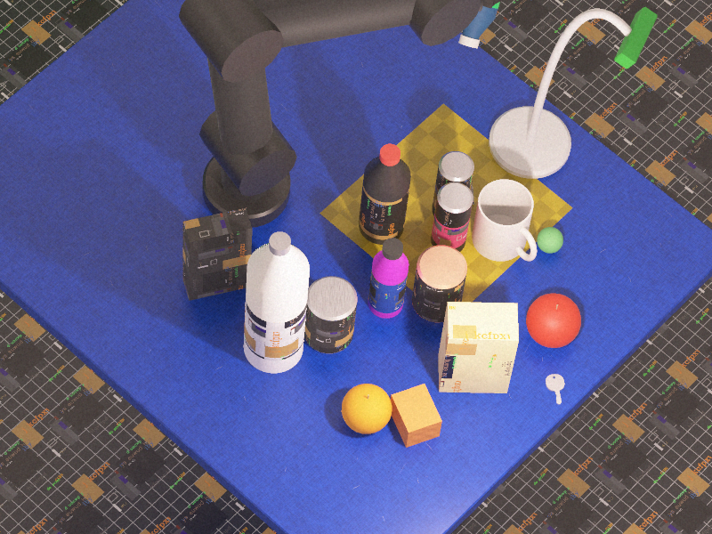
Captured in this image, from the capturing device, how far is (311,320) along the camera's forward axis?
4.079 m

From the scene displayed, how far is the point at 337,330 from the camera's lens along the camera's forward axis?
160.70 inches

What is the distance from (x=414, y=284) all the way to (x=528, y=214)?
0.690 feet

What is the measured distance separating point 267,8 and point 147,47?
1.941ft

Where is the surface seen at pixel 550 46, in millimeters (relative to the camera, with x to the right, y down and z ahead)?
(384, -435, 5558)

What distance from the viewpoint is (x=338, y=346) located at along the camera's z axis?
4.128 metres

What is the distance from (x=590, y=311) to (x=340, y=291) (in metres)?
0.397

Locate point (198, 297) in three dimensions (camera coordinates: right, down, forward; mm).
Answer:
(-233, 46, 4176)

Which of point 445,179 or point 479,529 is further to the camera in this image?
point 479,529

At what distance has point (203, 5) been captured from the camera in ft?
12.552

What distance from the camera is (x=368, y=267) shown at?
422.2cm

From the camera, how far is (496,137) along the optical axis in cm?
432.6

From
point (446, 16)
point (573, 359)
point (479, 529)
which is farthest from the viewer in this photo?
point (479, 529)

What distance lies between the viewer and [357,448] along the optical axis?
160.32 inches

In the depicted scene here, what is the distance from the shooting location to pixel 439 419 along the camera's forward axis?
404.7 centimetres

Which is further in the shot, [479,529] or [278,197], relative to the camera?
[479,529]

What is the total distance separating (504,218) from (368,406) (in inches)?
16.44
